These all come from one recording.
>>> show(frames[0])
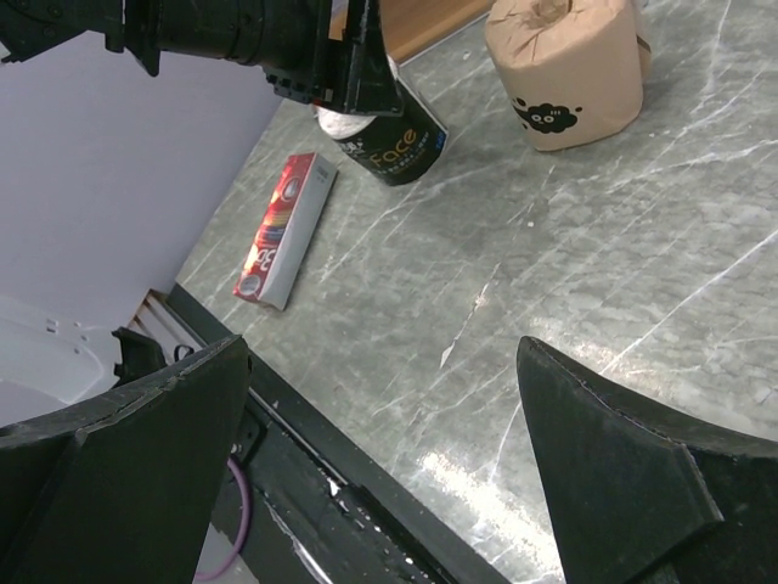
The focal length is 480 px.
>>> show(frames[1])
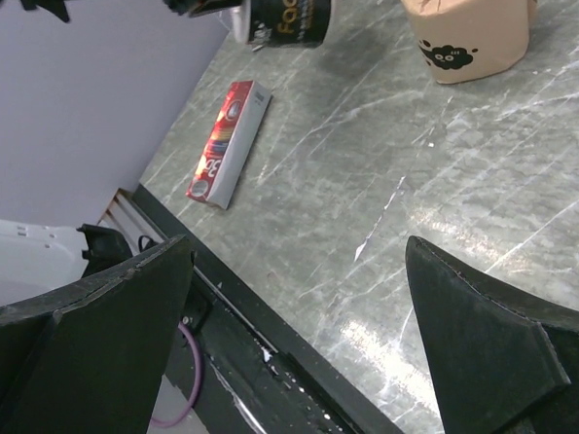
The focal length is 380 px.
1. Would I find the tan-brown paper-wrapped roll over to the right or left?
right
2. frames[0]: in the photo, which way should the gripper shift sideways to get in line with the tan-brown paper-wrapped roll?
right
